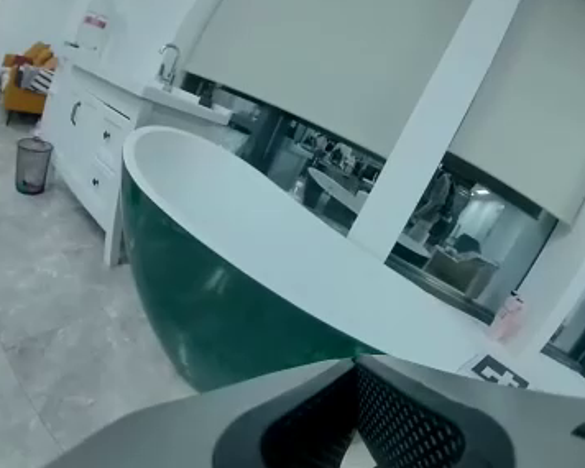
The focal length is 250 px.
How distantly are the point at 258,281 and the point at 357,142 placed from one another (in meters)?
0.915

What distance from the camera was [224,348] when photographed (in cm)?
56.6

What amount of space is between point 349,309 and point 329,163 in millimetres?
825

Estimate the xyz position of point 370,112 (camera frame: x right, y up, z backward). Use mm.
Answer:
(351, 590, -1072)

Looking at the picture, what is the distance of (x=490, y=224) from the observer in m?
1.079

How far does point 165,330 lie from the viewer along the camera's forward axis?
647 mm

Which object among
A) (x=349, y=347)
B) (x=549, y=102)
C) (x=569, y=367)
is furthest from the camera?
(x=569, y=367)

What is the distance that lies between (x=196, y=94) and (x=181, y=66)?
217 millimetres

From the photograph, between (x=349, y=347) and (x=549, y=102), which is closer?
(x=349, y=347)

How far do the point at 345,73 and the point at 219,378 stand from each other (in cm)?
135.5

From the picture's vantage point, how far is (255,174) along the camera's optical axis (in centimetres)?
111.3

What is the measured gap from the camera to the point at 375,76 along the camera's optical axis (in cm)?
103.1

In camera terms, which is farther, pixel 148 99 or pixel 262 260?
pixel 262 260

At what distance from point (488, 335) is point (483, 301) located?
0.320 meters

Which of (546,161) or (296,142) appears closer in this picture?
(546,161)

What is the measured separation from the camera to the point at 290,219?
3.569 feet

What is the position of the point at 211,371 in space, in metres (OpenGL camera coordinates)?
(-0.232, -0.366, -0.633)

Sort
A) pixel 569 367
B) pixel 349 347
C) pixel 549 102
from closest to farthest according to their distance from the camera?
pixel 349 347, pixel 549 102, pixel 569 367

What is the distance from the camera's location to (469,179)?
1083 mm

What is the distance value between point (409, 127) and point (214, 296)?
93.3 centimetres

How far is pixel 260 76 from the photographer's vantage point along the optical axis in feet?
4.245

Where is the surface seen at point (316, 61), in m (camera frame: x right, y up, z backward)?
(0.083, 0.901, -1.146)

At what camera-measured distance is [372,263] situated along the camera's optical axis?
986 mm
